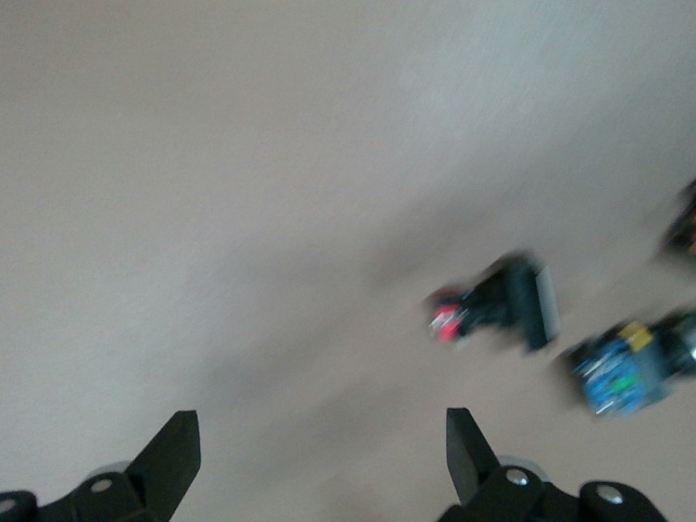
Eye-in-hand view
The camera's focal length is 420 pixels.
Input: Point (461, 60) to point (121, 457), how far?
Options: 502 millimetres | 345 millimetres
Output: 345 millimetres
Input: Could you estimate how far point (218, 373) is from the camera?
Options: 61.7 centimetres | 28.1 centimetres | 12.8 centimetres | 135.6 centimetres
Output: 28.1 centimetres
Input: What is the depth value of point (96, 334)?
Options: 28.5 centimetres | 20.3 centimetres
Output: 28.5 centimetres
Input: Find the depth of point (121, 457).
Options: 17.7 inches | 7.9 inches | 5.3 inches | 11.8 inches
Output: 11.8 inches
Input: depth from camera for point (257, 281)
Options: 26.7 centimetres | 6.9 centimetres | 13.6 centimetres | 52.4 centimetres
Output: 26.7 centimetres
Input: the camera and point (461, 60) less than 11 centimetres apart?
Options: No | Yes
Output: No
